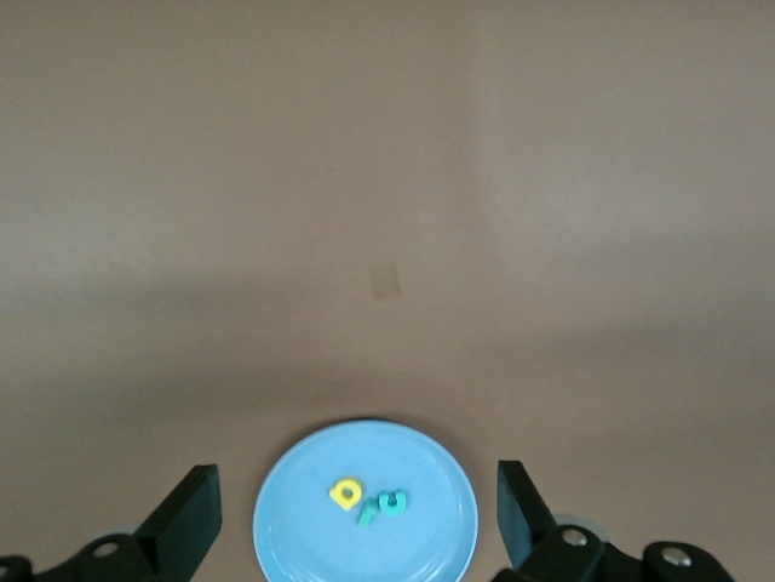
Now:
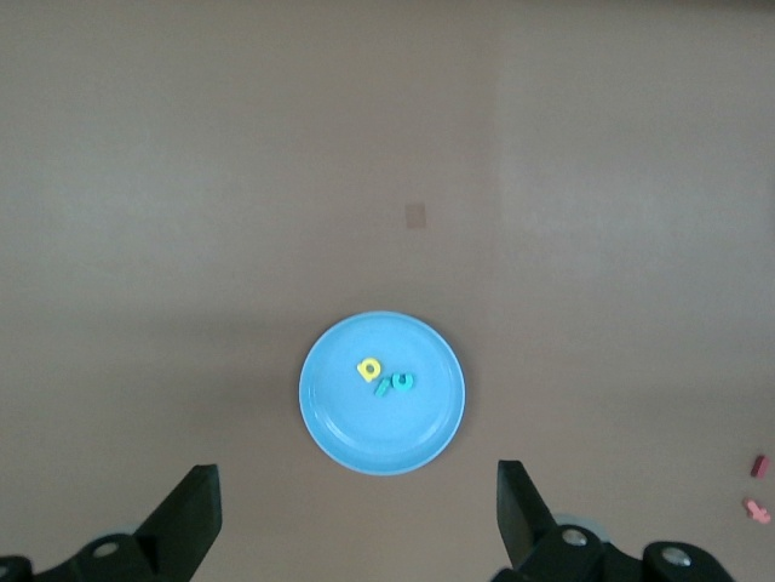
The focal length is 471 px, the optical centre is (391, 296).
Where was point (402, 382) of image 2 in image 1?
[392, 504]
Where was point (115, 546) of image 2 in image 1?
on the gripper
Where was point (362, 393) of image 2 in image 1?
[340, 524]
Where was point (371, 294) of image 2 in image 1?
[337, 392]
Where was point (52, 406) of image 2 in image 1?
out of view
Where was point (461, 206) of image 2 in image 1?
[448, 263]
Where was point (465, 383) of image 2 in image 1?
[474, 491]
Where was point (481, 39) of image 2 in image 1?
[452, 29]
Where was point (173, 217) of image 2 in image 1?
[41, 319]
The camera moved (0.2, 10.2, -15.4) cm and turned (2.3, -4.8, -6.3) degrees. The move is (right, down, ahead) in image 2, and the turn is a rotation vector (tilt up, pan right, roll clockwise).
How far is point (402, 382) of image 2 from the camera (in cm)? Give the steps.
Same point in image 1: (392, 504)
Lens distortion: small
Without the rotation = (392, 504) rotated by (-2.3, 4.8, 6.3) degrees = (407, 528)
Parallax in y = 528 - 382 = 146 px
Pixels from centre = 528 - 296 = 232 px
Depth = (focal length × move down - pixels from centre × move ahead) / parallax = (471 × 10.2 - 232 × (-15.4)) / 146 = (4804.2 - (-3572.8)) / 146 = 8377 / 146 = 57.4 cm
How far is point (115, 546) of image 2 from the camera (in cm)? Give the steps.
Same point in image 1: it moves with the camera, so can't triangulate
Depth ≈ 10.3 cm
